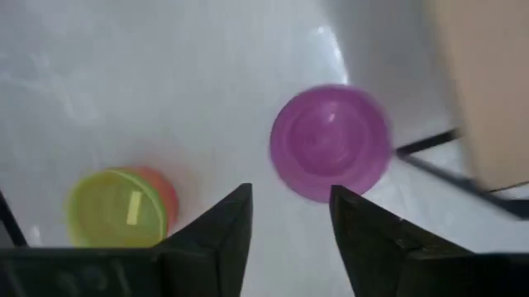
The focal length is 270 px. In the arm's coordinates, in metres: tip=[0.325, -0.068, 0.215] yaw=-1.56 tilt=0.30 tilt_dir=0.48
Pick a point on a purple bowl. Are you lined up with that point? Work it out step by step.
Purple bowl: pixel (331, 143)
Going straight down, the gripper lands at: (301, 149)
Gap right in the picture ~ 0.034 m
Gap up in the picture ~ 0.009 m
Picture right, in the arm's axes = (cos(yaw), sin(yaw)) = (cos(-1.56), sin(-1.56)) = (0.011, -1.000)
Picture up, in the arm's axes = (-sin(yaw), cos(yaw)) = (1.000, 0.011)
Move = gap right * picture right + gap up * picture up = 0.034 * (0.011, -1.000) + 0.009 * (1.000, 0.011) = (0.009, -0.034) m
Target = tip + move = (0.325, -0.068) + (0.009, -0.034) = (0.334, -0.102) m
Distance to move = sqrt(0.009**2 + (-0.034)**2) = 0.035 m
Lined up (within 0.02 m)? 0.035 >= 0.02, so no
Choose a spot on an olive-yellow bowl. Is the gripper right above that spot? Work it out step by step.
Olive-yellow bowl: pixel (111, 207)
Going straight down, the gripper lands at: (301, 149)
Gap right in the picture ~ -0.234 m
Gap up in the picture ~ -0.074 m
Picture right, in the arm's axes = (cos(yaw), sin(yaw)) = (cos(-1.56), sin(-1.56)) = (0.011, -1.000)
Picture up, in the arm's axes = (-sin(yaw), cos(yaw)) = (1.000, 0.011)
Move = gap right * picture right + gap up * picture up = -0.234 * (0.011, -1.000) + (-0.074) * (1.000, 0.011) = (-0.077, 0.233) m
Target = tip + move = (0.325, -0.068) + (-0.077, 0.233) = (0.248, 0.165) m
Distance to move = sqrt((-0.077)**2 + 0.233**2) = 0.245 m
Lined up (within 0.02 m)? 0.245 >= 0.02, so no
